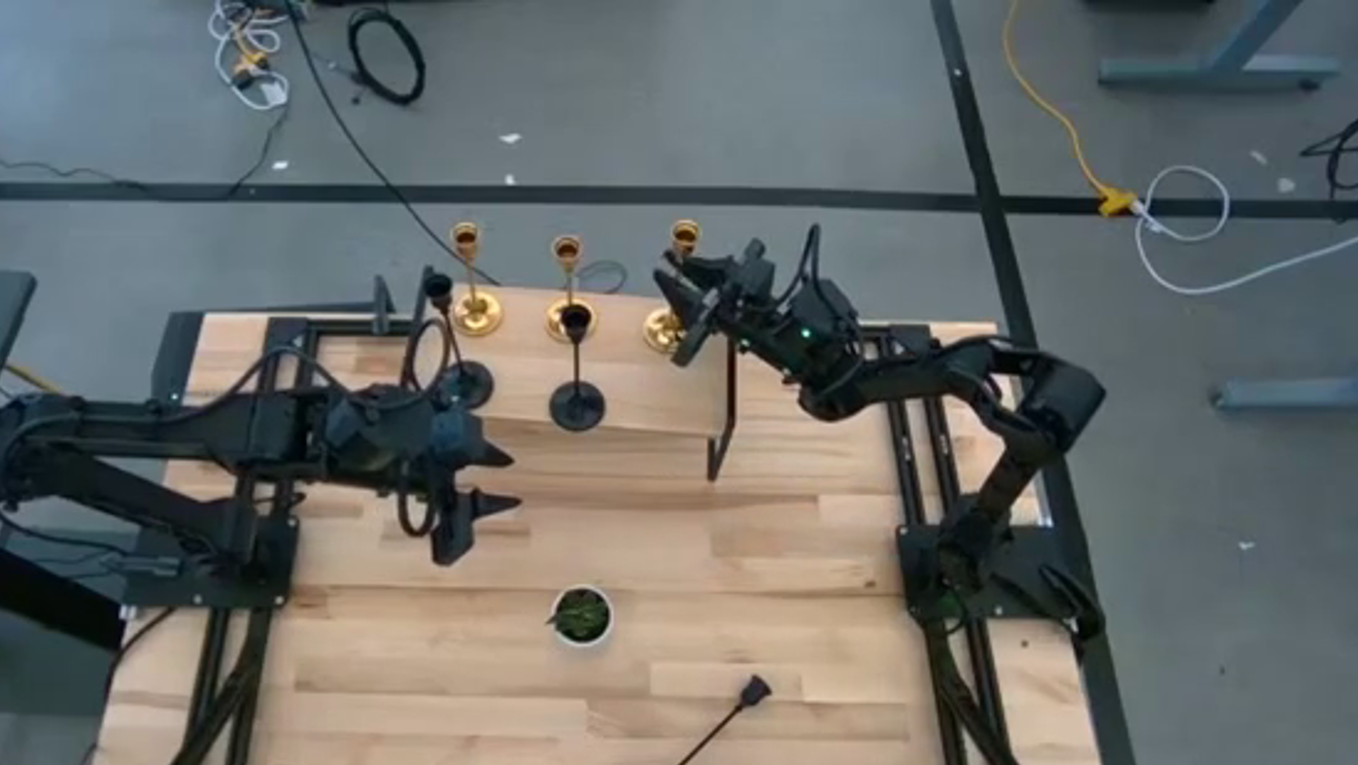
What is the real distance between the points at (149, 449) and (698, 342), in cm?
54.9
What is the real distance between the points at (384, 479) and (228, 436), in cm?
13.7
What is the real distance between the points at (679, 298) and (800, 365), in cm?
16.1
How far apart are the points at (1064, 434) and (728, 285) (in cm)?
39.8
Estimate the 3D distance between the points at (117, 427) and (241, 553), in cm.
28.6
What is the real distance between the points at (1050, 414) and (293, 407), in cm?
65.9
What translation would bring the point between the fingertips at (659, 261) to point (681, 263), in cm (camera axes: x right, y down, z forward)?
2.7, 0.2, 0.6
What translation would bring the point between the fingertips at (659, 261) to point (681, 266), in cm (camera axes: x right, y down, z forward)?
2.8, 0.4, 1.0
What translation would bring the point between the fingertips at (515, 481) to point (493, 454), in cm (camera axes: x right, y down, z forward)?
-2.3, -2.9, -0.8
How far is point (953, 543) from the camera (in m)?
0.919
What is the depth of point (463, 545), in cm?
72.5
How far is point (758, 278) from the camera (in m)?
0.855
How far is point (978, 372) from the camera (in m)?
0.735
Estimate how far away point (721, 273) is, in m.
0.934
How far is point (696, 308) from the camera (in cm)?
89.1
